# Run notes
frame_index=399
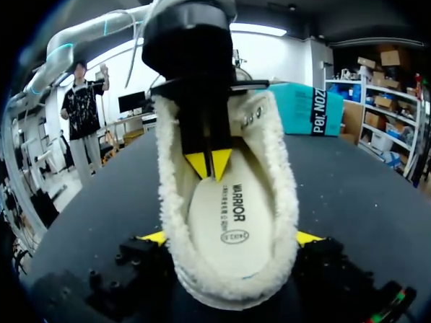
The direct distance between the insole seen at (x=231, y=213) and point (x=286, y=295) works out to 7.0 centimetres.
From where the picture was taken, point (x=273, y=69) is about 290.0 centimetres away.
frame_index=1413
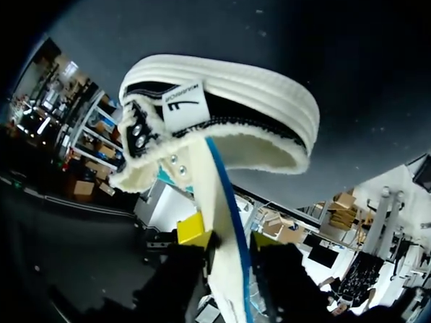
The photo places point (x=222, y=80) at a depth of 9.7 centimetres.
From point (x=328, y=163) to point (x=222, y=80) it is 15.0 centimetres.
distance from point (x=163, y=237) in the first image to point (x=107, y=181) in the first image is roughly 20.5 centimetres
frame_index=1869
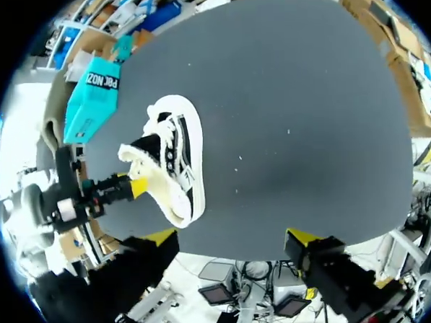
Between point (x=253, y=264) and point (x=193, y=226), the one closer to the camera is point (x=193, y=226).
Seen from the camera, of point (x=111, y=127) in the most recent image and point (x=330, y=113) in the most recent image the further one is point (x=111, y=127) in the most recent image.
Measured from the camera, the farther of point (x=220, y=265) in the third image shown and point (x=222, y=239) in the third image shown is point (x=220, y=265) in the third image shown.
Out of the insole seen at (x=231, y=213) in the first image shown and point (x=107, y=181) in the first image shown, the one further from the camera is point (x=107, y=181) in the first image shown.
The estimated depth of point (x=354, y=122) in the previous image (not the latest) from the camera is 7.5 centimetres.
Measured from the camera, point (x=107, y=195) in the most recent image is 19.7 centimetres away.
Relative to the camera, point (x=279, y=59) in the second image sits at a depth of 7.6 centimetres.
